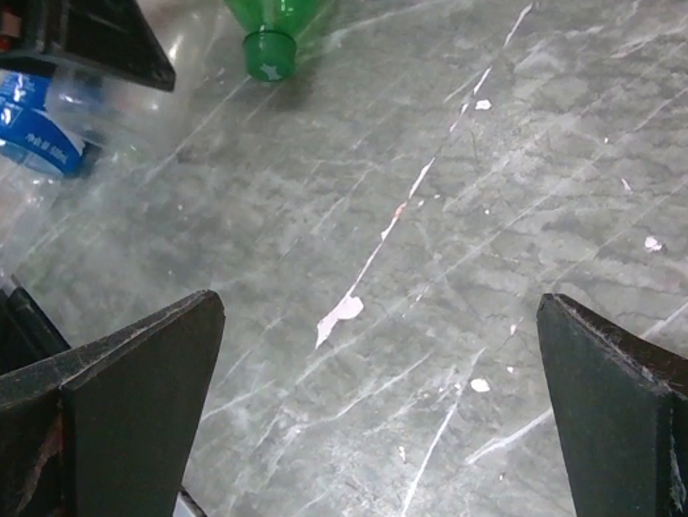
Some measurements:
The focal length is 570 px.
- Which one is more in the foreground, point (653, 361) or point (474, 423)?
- point (653, 361)
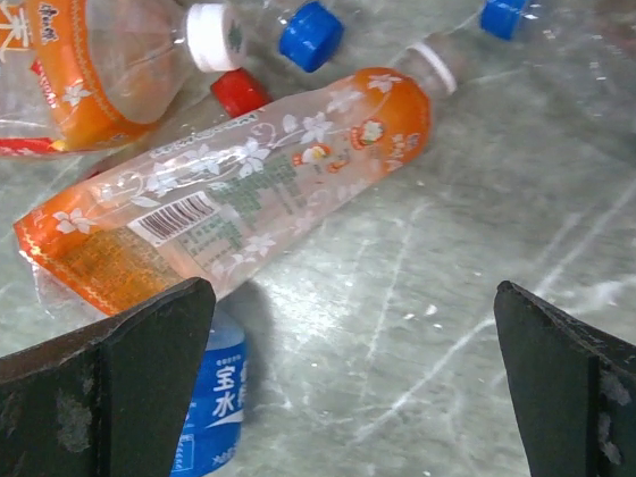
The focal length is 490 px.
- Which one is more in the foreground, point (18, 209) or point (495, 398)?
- point (495, 398)
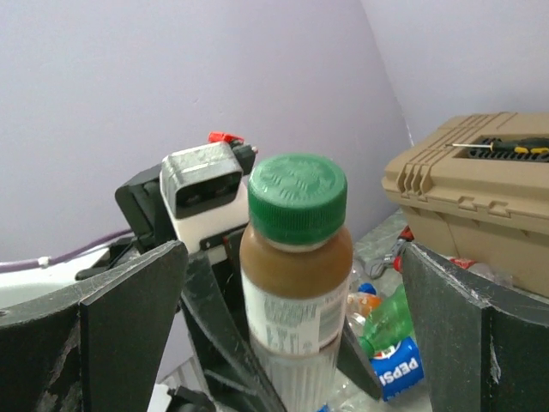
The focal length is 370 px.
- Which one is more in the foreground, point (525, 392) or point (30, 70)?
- point (525, 392)
